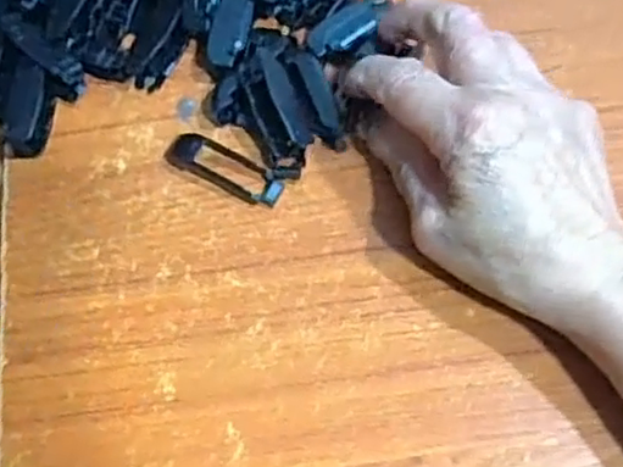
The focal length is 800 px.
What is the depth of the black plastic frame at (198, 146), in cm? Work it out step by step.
Endpoints: (171, 143), (280, 197)
True size: about 5.7 cm
Size in pixels = sqrt((280 - 171)^2 + (197 - 143)^2) = 122 px
Depth = focal length * true size / size in pixels = 800 * 5.7 / 122 = 37.4 cm
